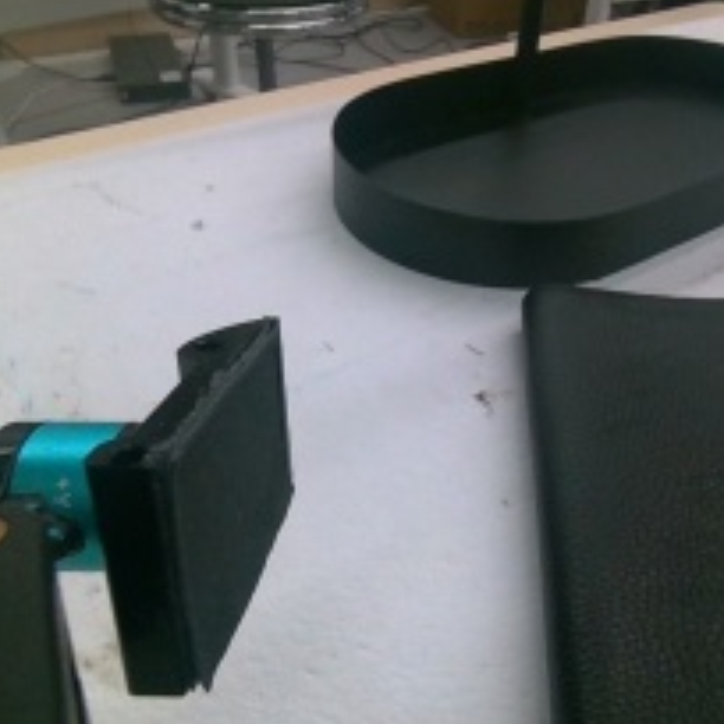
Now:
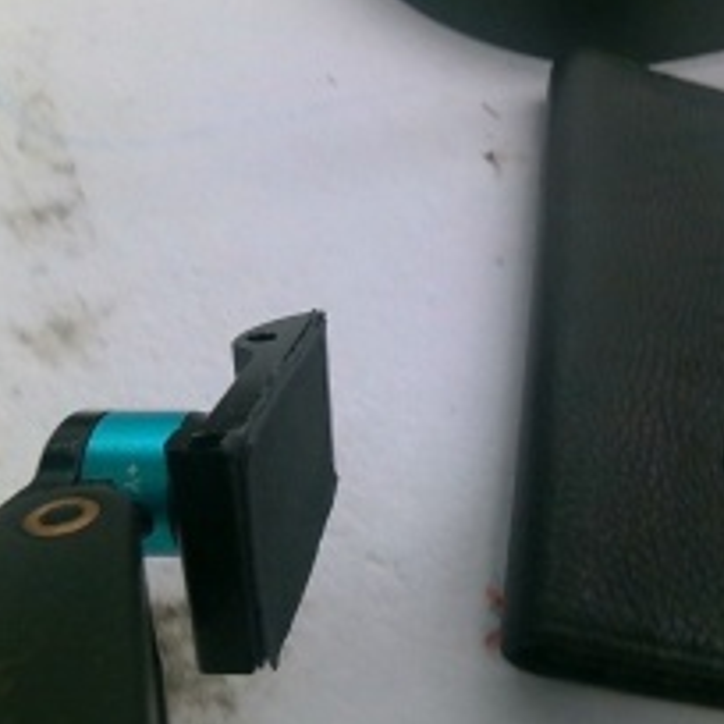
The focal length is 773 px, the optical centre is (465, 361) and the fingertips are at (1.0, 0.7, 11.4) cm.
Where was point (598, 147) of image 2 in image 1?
[576, 377]
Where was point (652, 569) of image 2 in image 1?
out of view
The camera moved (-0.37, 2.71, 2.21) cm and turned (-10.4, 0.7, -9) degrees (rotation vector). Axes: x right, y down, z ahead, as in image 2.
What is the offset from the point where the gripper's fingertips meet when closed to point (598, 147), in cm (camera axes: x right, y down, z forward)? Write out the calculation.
Match in image 1: (576, 377)
Lens distortion: small
Without the rotation = (576, 377) rotated by (10.4, -0.7, 9) degrees = (575, 253)
Disparity in y = 253 - 147 = 106 px
Pixels from centre = 253 - 361 = -108 px
Depth = (focal length · move down - pixels from centre · move ahead) / disparity = (773 · 2.71 - (-108) · 2.21) / 106 = (2094.83 - (-238.68)) / 106 = 2333.51 / 106 = 22.0 cm
Right of the camera = (x - centre x) · depth / focal length = (598 - 465) · 22.0 / 773 = 3.8 cm
Down from the camera = (y - centre y) · depth / focal length = (147 - 361) · 22.0 / 773 = -6.1 cm
From the fingertips = (right, down, depth) - fingertips = (3.8, -6.1, 22.0) - (1.0, 0.7, 11.4) = (2.8, -6.8, 10.6) cm
Would closing now pinch that exact spot? no
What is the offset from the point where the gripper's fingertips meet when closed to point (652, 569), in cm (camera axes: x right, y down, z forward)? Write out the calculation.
Match in image 1: out of view, so can't triangulate
Depth ≈ 13.7 cm
Right of the camera = (x - centre x) · depth / focal length = (652 - 465) · 13.7 / 773 = 3.3 cm
Down from the camera = (y - centre y) · depth / focal length = (569 - 361) · 13.7 / 773 = 3.7 cm
From the fingertips = (right, down, depth) - fingertips = (3.3, 3.7, 13.7) - (1.0, 0.7, 11.4) = (2.3, 3.0, 2.3) cm
Would closing now pinch that exact spot? no
